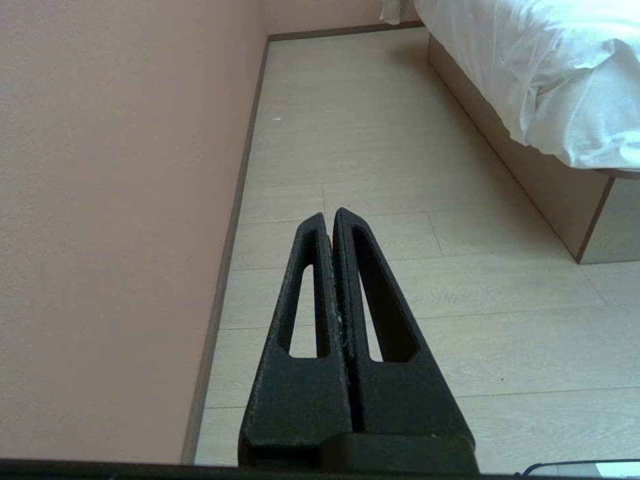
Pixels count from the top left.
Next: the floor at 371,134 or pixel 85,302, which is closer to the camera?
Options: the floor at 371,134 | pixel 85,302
pixel 85,302
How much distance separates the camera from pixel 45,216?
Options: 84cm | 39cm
39cm
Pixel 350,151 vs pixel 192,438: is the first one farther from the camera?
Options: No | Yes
Yes
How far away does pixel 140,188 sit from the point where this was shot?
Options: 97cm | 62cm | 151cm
62cm
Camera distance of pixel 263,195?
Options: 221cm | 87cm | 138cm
138cm
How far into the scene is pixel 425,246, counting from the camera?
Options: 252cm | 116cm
116cm
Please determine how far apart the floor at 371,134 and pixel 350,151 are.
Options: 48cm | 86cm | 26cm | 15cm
15cm
